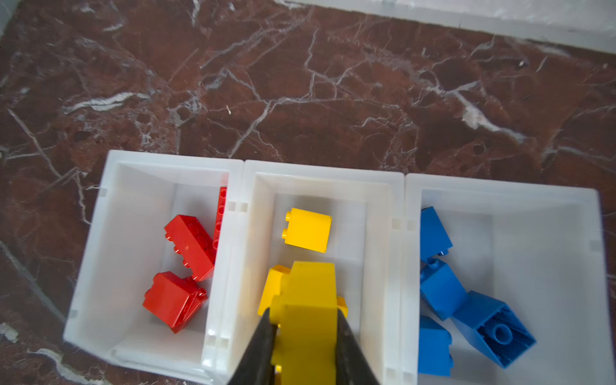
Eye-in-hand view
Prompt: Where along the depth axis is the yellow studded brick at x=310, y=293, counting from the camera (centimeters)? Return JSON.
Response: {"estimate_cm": 7.8}

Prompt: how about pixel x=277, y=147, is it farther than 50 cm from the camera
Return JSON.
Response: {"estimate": false}

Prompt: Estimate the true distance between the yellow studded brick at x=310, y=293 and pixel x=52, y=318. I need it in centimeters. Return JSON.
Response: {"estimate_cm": 35.4}

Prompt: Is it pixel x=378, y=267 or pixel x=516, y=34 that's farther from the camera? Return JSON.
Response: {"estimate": "pixel x=516, y=34"}

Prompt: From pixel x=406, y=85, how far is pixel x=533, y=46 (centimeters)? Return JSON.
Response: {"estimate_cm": 14.4}

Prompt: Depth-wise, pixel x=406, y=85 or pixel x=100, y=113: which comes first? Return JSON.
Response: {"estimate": "pixel x=406, y=85"}

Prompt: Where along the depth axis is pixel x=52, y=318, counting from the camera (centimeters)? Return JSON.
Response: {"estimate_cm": 25.1}

